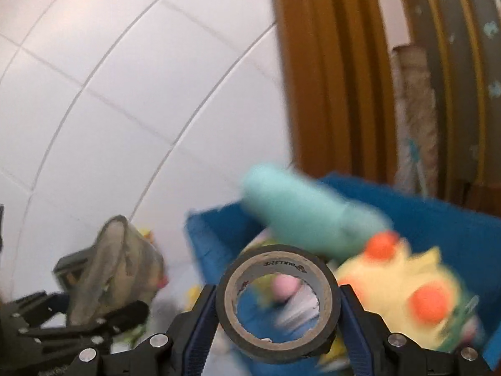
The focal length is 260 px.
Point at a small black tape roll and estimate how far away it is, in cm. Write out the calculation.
Pixel: (254, 264)
Endpoints: (216, 309), (340, 298)
Apparent size = √((340 - 216)² + (309 - 298)²) = 124 px
Actual size ≈ 5.5 cm
Distance from the camera = focal length · actual size / apparent size = 260 · 5.5 / 124 = 11.5 cm
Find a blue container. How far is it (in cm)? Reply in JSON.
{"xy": [495, 256], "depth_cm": 31.9}
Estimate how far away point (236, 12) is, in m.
0.732
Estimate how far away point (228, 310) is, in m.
0.106
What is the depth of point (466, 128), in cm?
104.2
